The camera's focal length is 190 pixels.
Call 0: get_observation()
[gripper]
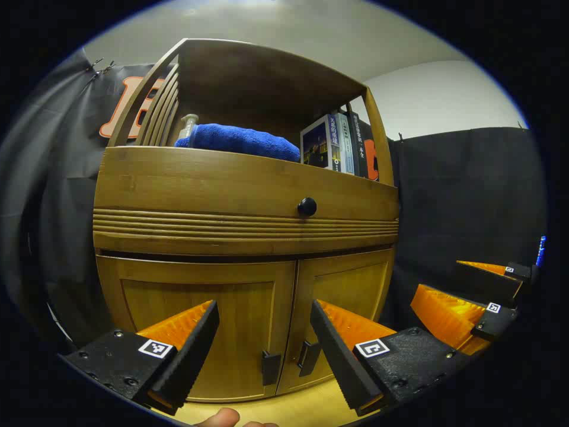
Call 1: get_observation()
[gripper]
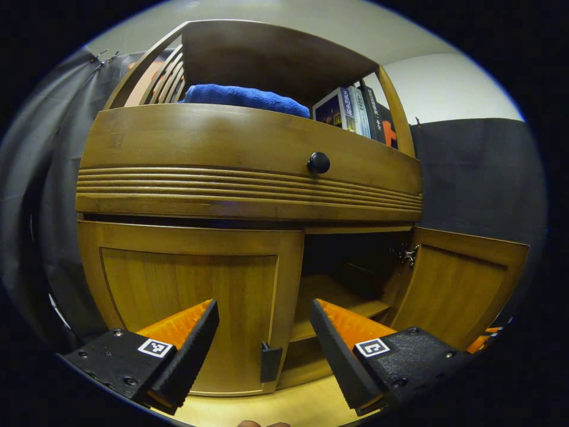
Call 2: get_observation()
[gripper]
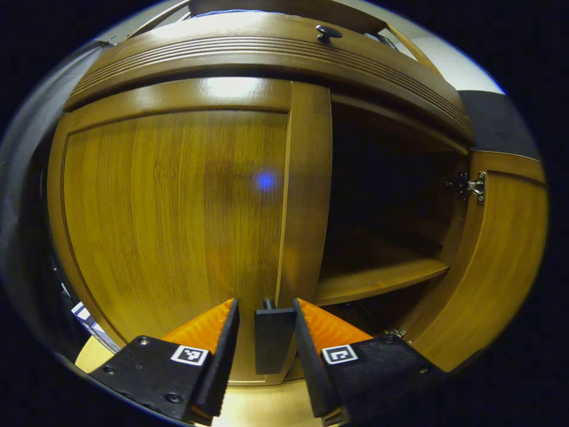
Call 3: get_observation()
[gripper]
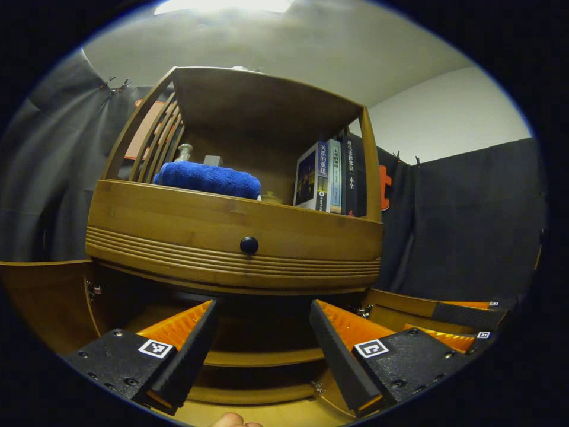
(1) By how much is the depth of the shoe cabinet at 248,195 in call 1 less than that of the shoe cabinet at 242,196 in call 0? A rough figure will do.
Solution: 4cm
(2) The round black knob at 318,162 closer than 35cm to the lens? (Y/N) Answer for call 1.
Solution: Y
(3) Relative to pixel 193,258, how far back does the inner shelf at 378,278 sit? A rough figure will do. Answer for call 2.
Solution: 8cm
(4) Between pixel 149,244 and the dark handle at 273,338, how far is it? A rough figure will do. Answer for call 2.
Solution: 14cm
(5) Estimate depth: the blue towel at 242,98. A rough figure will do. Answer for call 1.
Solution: 20cm
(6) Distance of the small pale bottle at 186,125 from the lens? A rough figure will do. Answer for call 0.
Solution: 39cm
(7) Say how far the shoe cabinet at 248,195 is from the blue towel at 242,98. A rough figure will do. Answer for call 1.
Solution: 15cm
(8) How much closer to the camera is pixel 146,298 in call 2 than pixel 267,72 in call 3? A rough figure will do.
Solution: 89cm
